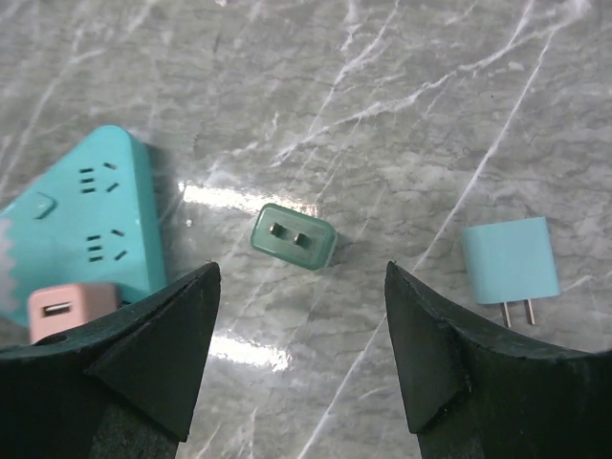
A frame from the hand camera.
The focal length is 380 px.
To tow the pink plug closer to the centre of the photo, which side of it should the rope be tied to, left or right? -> right
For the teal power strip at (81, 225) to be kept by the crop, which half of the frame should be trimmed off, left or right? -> right
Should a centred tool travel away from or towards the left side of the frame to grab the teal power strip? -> towards
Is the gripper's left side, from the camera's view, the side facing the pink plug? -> yes
